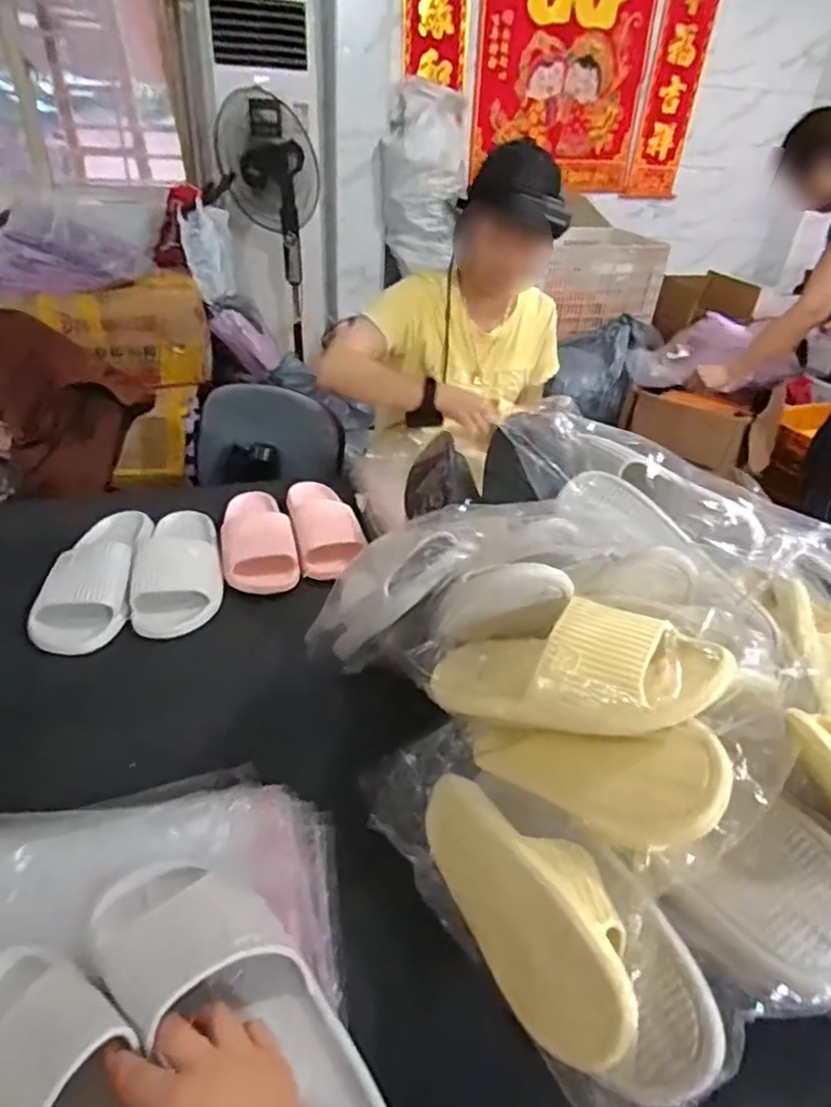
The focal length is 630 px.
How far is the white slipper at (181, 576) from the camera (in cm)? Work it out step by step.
Edge pixels: (176, 512), (176, 638)
Real span across the line of sight ≈ 17.7 cm
Span in pixels = 638 - 512 = 126 px
Distance from the camera = focal length × real span / span in pixels = 630 × 17.7 / 126 = 88.5 cm
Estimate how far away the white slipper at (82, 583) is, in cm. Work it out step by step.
Edge pixels: (130, 511), (57, 655)
Real span across the line of sight ≈ 22.0 cm
Span in pixels = √((130 - 57)² + (655 - 511)²) = 161 px
Distance from the camera = focal length × real span / span in pixels = 630 × 22.0 / 161 = 86.1 cm
